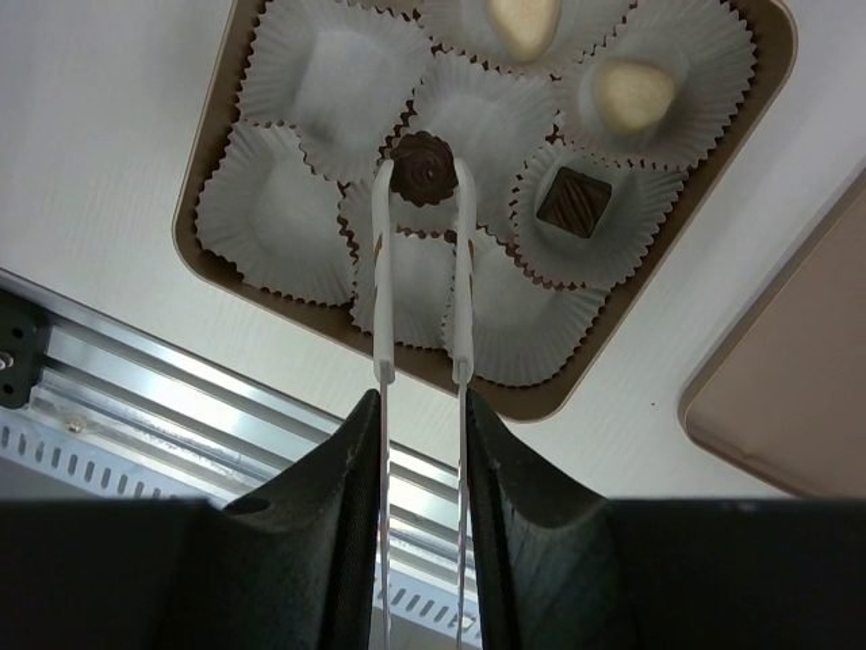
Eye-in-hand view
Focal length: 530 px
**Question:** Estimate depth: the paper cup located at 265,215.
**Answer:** 25.8 cm.

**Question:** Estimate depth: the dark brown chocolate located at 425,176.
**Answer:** 20.4 cm.

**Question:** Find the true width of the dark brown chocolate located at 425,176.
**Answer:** 2.3 cm.

